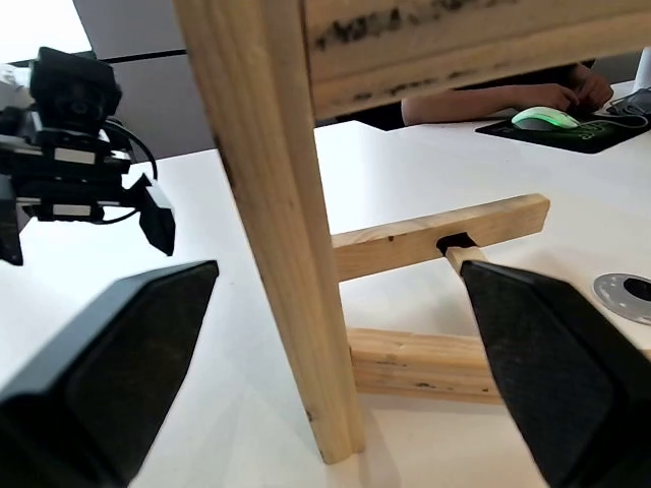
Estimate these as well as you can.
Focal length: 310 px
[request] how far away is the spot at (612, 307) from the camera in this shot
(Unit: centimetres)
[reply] ~23.1 cm
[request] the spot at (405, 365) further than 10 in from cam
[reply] no
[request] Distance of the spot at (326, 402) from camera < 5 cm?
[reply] no
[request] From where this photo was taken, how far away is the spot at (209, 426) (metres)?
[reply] ~0.189 m
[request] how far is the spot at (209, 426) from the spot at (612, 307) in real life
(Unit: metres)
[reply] ~0.297 m
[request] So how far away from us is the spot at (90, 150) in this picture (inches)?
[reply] ~9.6 in
